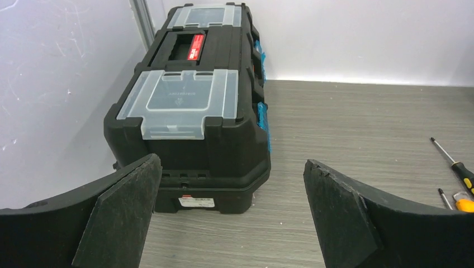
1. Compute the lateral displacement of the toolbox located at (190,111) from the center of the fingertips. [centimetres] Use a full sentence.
The sideways correction needed to align the end effector with the toolbox located at (190,111) is 5.1 cm to the left.
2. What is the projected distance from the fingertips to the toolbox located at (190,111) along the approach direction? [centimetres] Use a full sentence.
The toolbox located at (190,111) lies ahead of the gripper tips, along the gripper axis, by 11.9 cm.
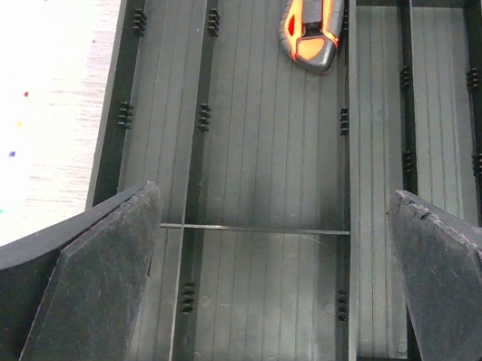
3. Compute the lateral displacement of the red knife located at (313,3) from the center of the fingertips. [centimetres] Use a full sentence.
The sideways correction needed to align the end effector with the red knife located at (313,3) is 2.4 cm to the right.
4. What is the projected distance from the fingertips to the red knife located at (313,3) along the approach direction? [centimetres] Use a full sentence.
The red knife located at (313,3) lies ahead of the gripper tips, along the gripper axis, by 15.3 cm.
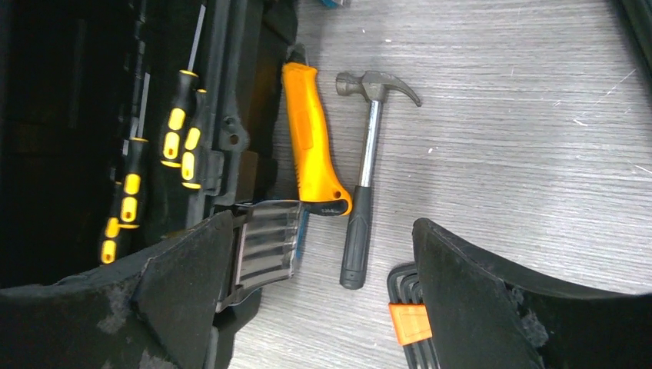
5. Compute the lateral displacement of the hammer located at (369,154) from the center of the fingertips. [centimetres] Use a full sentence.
The sideways correction needed to align the end effector with the hammer located at (369,154) is 3.4 cm to the right.
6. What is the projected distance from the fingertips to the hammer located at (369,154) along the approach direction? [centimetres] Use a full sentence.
The hammer located at (369,154) lies ahead of the gripper tips, along the gripper axis, by 9.8 cm.
